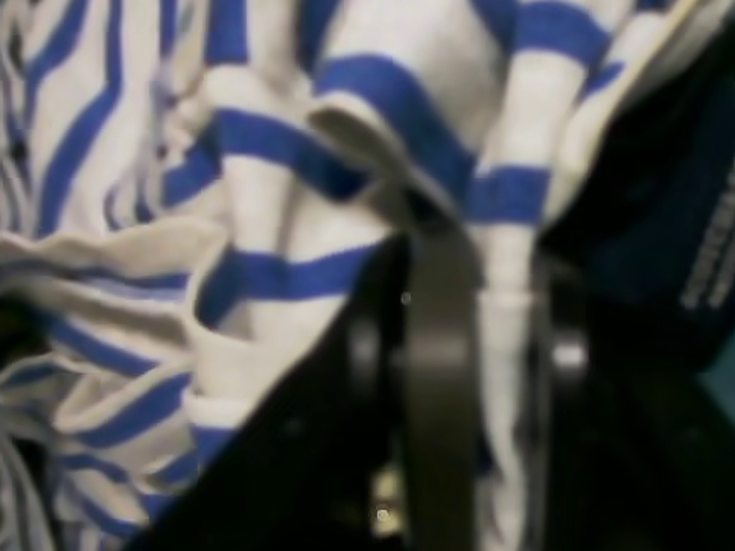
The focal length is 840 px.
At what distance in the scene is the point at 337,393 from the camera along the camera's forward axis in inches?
3.28

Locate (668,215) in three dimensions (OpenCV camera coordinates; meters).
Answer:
(0.040, -0.008, 0.106)

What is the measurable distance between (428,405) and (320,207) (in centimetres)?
4.3

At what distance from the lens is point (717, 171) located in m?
0.106

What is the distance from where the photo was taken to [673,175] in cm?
10.6

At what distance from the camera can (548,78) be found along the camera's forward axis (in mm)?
101

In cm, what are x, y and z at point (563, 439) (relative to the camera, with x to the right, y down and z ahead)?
(2.1, 1.8, 8.6)

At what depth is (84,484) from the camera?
8.29 inches

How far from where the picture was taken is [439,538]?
0.091m

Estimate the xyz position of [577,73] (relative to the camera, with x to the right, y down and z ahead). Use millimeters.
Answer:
(26, -24, 101)

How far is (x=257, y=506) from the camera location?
0.231 feet

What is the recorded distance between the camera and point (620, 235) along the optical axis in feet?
0.351

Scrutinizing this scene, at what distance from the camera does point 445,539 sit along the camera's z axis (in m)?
0.091
